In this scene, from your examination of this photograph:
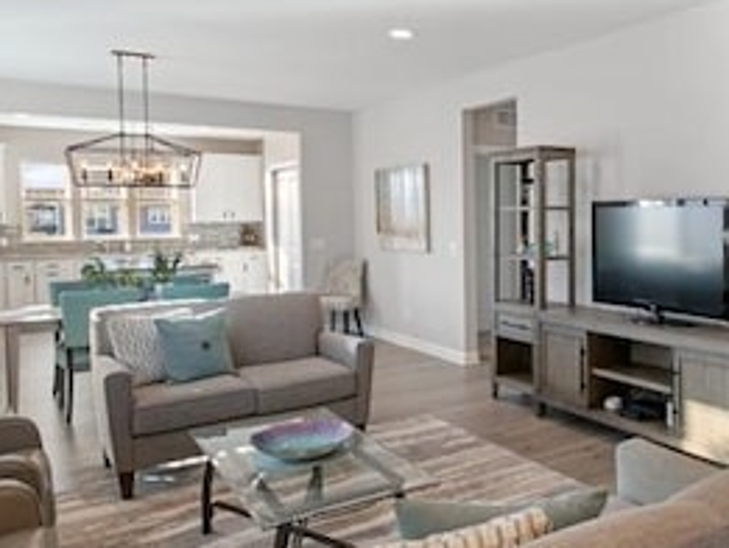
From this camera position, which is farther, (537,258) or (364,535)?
(537,258)

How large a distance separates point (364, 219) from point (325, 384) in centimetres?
440

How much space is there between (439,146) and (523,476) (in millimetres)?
3886

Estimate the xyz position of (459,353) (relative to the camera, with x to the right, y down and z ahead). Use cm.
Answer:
(93, 73, 668)

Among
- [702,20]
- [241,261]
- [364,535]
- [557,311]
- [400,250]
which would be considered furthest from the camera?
[241,261]

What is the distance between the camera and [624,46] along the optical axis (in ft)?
14.7

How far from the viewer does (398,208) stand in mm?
7706

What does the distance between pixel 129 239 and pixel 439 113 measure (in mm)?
5485

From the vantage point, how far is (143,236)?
1087 cm

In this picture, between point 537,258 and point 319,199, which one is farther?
point 319,199

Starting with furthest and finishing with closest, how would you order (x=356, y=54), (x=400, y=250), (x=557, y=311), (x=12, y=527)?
(x=400, y=250) > (x=356, y=54) > (x=557, y=311) > (x=12, y=527)

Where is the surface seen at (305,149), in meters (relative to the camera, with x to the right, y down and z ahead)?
(-0.54, -1.41, 8.49)

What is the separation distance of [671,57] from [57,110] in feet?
18.8

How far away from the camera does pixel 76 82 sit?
293 inches

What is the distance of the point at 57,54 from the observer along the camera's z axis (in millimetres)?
6169

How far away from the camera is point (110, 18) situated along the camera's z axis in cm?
494

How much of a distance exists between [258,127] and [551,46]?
402cm

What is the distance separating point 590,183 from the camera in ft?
16.0

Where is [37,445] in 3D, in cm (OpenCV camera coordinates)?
(-115, 64, 317)

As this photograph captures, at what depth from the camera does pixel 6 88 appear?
7451 millimetres

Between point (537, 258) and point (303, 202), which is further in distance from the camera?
point (303, 202)

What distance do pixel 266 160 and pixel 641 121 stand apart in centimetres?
703

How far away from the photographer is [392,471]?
2.83m
